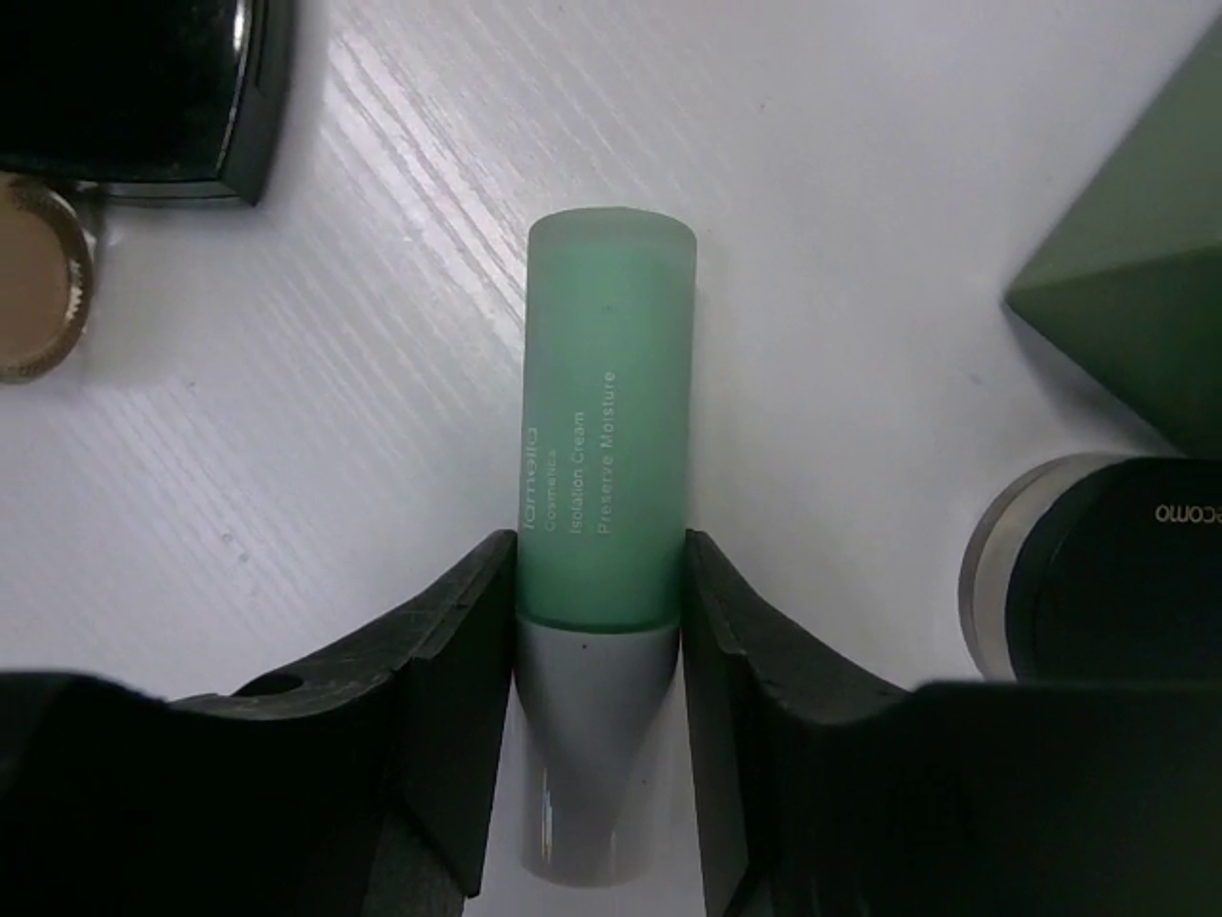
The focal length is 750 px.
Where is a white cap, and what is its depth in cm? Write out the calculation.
Position in the image: (592, 688)
Endpoints: (526, 752), (669, 758)
Apparent size = √((669 - 526)² + (758 - 752)²) = 143 px
Actual size ≈ 2.7 cm
Distance = focal length × actual size / apparent size = 750 × 2.7 / 143 = 14.2 cm
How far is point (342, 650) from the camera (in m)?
0.086
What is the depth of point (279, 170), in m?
0.149
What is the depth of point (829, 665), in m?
0.081
